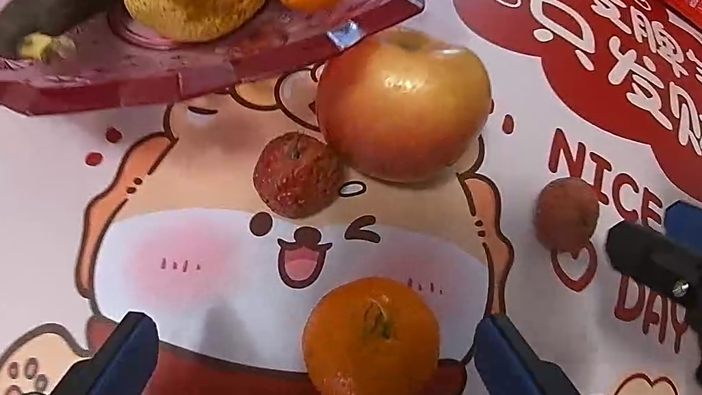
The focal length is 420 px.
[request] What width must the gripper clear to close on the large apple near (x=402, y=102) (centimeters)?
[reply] 6.1 cm
